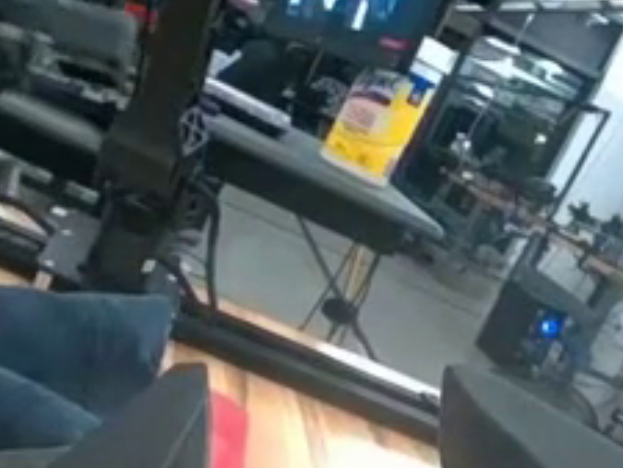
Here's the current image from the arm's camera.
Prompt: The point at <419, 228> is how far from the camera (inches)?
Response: 46.1 in

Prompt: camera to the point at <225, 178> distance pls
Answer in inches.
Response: 44.1 in

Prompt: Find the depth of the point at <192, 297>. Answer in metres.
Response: 0.801 m

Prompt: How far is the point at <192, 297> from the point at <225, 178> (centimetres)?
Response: 34.3 cm

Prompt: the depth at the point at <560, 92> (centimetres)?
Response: 476.8 cm

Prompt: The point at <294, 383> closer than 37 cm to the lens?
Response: nope

